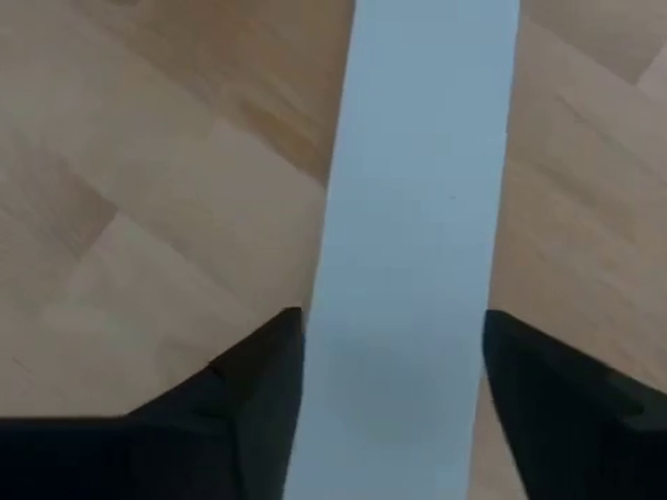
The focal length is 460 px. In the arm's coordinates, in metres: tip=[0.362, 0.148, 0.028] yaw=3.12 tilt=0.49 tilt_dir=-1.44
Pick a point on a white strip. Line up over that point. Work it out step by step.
White strip: at (399, 300)
Where the gripper would land: (390, 324)
Gap right in the image ≈ 0.002 m
Gap up in the image ≈ 0.007 m
Image right, in the arm's axes = (cos(yaw), sin(yaw)) = (cos(3.12), sin(3.12)) = (-1.000, 0.022)
Image up, in the arm's axes = (-sin(yaw), cos(yaw)) = (-0.022, -1.000)
Move = gap right × image right + gap up × image up = 0.002 × (-1.000, 0.022) + 0.007 × (-0.022, -1.000) = (-0.002, -0.007) m
Target = tip + move = (0.362, 0.148) + (-0.002, -0.007) = (0.360, 0.141) m
Distance to move = √((-0.002)² + (-0.007)²) = 0.007 m
Lined up already (within 0.02 m)? 0.007 < 0.02, so yes
